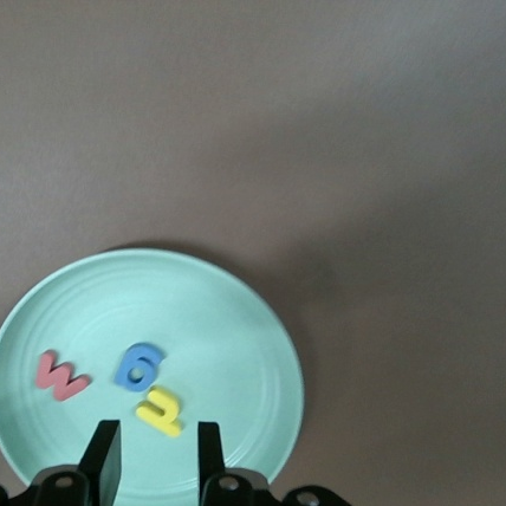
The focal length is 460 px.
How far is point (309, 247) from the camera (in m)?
0.29
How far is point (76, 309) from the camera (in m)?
0.30
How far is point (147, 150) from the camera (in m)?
0.28
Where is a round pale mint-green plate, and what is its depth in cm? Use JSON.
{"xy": [232, 371], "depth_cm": 30.5}
